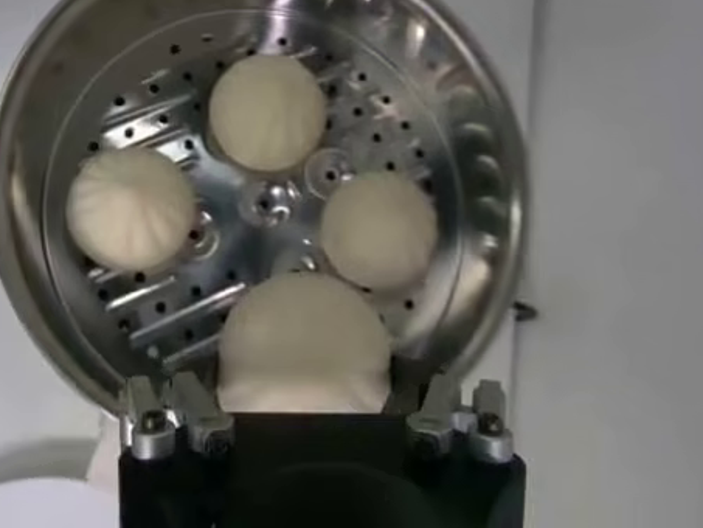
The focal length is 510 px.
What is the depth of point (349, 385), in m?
0.230
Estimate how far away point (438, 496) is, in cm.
13.2
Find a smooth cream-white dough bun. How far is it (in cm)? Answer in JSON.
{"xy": [266, 101], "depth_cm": 30.9}
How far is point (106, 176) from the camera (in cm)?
29.1
